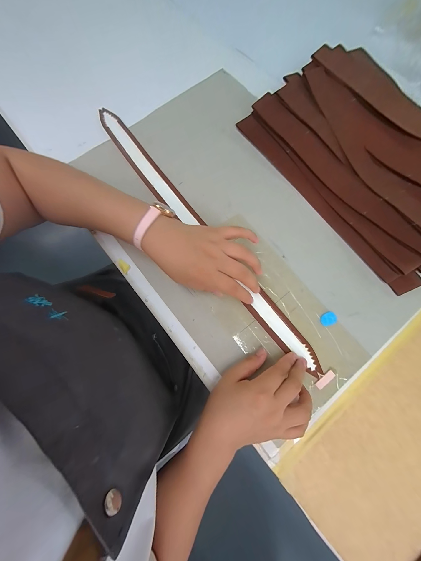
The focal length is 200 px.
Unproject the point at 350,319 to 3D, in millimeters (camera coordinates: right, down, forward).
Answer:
(201, 56, 285)

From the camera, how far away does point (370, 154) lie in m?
0.322

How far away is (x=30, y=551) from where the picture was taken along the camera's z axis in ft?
0.384

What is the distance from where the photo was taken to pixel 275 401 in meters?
0.221

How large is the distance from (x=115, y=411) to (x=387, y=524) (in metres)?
0.348

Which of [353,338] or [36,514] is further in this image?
[353,338]

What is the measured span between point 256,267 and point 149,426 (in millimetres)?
219

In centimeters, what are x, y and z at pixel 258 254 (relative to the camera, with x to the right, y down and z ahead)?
(7.4, -4.0, 30.5)

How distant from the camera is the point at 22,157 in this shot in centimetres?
23.0

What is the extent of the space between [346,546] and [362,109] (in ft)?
2.021

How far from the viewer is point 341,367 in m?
0.273

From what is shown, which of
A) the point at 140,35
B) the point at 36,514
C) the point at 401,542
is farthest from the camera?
the point at 140,35

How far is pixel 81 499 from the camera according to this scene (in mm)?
134

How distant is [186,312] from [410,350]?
316 millimetres

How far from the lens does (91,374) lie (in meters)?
0.185

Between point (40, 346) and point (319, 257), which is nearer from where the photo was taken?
point (40, 346)

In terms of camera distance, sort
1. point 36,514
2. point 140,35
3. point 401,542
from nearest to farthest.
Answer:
point 36,514
point 401,542
point 140,35

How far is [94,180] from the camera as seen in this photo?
0.831 ft

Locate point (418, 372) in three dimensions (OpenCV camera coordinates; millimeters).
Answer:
(281, 125, 268)

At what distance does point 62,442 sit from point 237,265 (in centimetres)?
21.5

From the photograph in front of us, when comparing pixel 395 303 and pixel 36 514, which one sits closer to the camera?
pixel 36 514

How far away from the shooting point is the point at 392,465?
0.247m

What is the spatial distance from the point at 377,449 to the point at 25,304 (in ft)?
1.408
